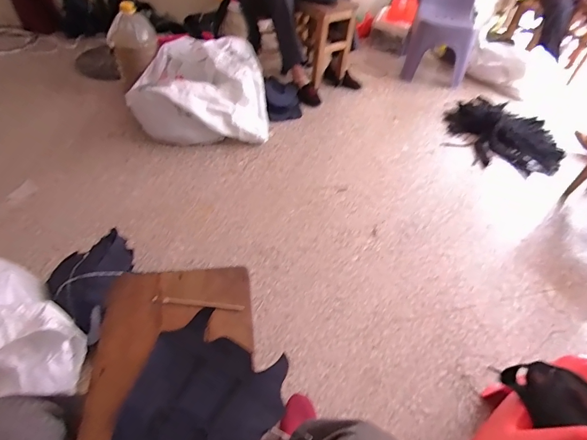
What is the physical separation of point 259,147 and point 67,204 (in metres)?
0.731

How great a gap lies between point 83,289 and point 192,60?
1094mm

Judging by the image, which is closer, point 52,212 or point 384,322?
point 384,322

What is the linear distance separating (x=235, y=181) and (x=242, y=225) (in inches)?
8.65

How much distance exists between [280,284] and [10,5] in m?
1.842

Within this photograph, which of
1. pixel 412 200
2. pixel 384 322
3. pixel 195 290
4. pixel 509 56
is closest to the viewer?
pixel 195 290

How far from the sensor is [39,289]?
2.830 ft

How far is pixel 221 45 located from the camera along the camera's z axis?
1.491 metres

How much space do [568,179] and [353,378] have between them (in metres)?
1.362

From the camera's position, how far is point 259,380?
1.680ft

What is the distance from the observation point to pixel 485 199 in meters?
1.424

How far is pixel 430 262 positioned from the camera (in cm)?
118.6

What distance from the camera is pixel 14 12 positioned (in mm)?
1720

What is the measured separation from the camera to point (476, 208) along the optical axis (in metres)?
1.378

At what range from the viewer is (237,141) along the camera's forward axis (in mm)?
1526

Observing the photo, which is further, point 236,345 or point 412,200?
point 412,200

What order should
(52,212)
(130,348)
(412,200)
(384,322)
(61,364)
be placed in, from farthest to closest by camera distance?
1. (412,200)
2. (52,212)
3. (384,322)
4. (61,364)
5. (130,348)

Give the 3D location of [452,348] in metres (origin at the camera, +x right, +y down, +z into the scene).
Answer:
(0.442, 0.358, 0.994)

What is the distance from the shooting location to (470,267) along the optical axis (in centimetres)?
117.8

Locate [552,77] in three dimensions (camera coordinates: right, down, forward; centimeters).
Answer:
(148.7, -81.7, 205.5)

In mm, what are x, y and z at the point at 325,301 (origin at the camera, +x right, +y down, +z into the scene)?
(96, 245, 1069)

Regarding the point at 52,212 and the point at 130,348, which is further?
the point at 52,212

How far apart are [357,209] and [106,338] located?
3.182 ft
